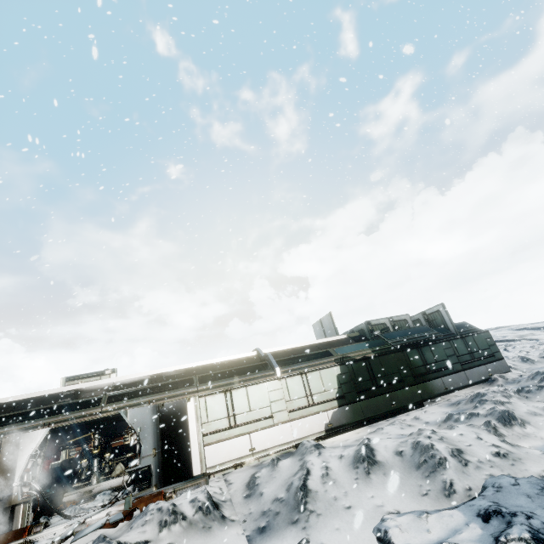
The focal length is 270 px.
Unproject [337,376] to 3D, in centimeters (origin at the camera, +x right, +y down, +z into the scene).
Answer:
(320, 510, 1321)

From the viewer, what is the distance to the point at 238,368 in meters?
13.7

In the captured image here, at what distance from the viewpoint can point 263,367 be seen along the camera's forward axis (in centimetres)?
1452

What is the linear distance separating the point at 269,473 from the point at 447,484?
5029 mm

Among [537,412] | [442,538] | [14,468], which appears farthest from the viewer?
[537,412]

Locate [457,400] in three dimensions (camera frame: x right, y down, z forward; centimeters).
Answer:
(884, 613, 1295)

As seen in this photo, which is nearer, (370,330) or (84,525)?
(84,525)

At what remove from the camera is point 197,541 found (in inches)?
250

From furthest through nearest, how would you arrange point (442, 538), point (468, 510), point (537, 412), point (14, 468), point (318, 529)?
point (537, 412), point (14, 468), point (318, 529), point (468, 510), point (442, 538)

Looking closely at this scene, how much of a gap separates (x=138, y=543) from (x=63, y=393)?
29.3 feet

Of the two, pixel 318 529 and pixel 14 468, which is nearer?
pixel 318 529

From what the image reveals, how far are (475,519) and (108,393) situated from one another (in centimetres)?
1238

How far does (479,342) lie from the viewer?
16.7 meters

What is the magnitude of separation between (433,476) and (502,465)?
1757 millimetres

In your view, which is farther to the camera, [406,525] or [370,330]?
[370,330]

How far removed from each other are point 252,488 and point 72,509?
6026mm

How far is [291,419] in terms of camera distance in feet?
38.6

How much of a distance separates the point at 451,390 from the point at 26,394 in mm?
20762

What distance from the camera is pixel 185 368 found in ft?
46.5

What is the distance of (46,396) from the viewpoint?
1201 cm

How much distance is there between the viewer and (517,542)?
13.9 feet

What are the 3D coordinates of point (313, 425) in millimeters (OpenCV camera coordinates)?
(1802, 6707, 11891)

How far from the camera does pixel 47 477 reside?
1612 centimetres
